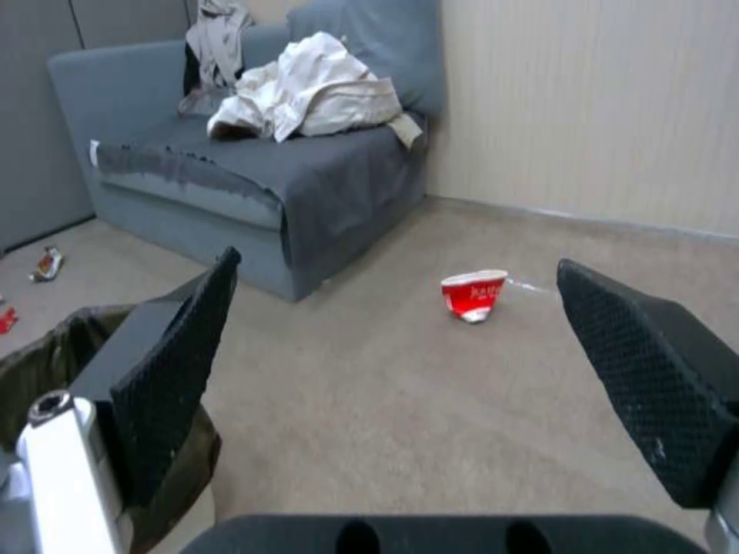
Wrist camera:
Question: Work out how long the crushed red-and-white cup seen at column 470, row 293 is. Answer in centimeters. Round it. Spell it out.
Answer: Thirteen centimetres.

